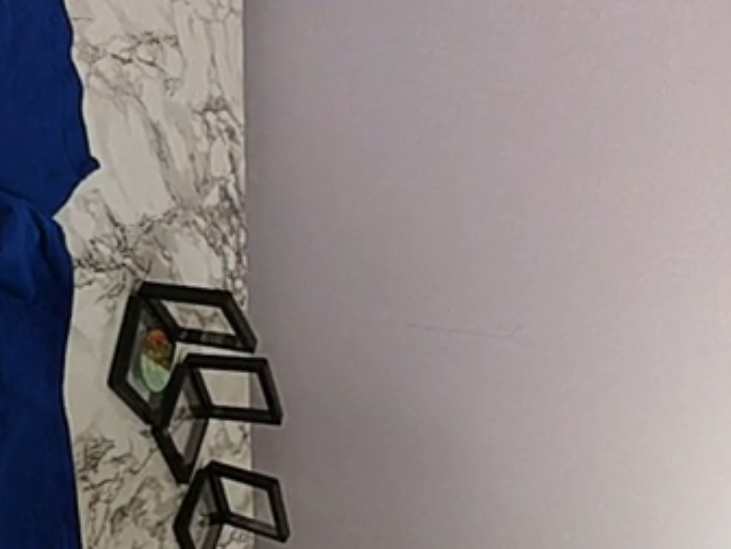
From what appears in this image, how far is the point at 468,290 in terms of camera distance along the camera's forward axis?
2.509 ft

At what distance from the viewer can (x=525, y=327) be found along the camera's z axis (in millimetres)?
754

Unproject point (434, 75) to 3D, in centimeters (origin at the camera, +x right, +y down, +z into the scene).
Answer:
(7.6, -21.5, 77.8)

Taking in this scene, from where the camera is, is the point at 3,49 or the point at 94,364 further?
the point at 94,364

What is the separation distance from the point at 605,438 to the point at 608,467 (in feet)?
0.101

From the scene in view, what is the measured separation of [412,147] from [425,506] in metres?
0.384

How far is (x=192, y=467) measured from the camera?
1.841 feet

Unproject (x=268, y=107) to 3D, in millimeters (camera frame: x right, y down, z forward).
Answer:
(-104, -187, 804)

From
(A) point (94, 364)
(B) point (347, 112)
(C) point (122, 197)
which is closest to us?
(A) point (94, 364)

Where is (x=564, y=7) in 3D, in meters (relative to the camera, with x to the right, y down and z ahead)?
(0.220, -0.295, 0.759)

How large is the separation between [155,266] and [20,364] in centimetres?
19.3

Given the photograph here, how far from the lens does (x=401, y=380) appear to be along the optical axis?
2.533 ft

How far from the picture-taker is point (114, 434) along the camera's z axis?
45.2cm

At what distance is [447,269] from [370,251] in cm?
8.2

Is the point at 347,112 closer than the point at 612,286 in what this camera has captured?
No

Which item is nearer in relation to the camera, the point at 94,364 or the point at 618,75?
the point at 94,364

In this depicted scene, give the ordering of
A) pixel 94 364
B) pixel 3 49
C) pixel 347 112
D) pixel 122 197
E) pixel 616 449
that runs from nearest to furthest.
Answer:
pixel 3 49, pixel 94 364, pixel 122 197, pixel 616 449, pixel 347 112

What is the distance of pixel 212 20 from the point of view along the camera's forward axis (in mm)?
672

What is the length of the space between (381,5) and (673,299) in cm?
44.3

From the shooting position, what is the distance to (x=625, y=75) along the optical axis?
74.6 cm

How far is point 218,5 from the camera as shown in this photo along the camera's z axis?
2.264 feet

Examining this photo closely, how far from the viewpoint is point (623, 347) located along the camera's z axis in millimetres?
737

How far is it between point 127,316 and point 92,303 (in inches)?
1.74
